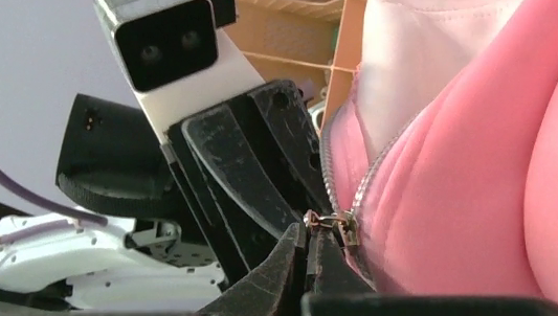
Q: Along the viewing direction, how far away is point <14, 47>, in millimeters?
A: about 715 mm
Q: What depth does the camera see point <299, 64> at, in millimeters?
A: about 685 mm
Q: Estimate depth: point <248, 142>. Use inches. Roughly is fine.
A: about 8 in
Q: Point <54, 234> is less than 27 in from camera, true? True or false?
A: true
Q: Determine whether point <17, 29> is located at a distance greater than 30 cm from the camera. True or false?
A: true
